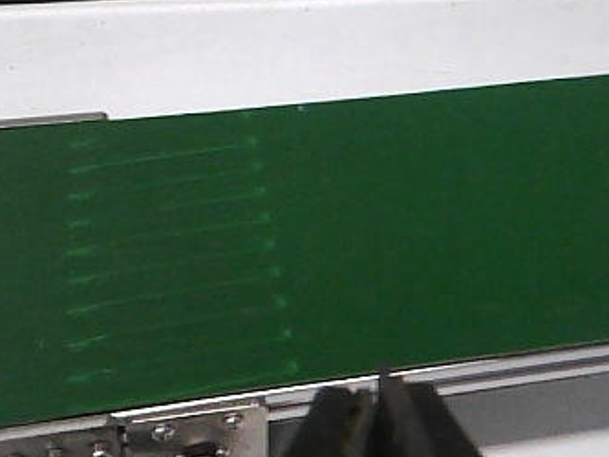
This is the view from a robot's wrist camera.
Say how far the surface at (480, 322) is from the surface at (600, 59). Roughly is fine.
In the real scene, the surface at (480, 322) and the surface at (600, 59) are separated by 28 cm, point to point.
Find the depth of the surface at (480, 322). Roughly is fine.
The camera sees the surface at (480, 322) at a depth of 34 cm.
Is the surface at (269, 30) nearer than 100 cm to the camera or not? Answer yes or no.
yes
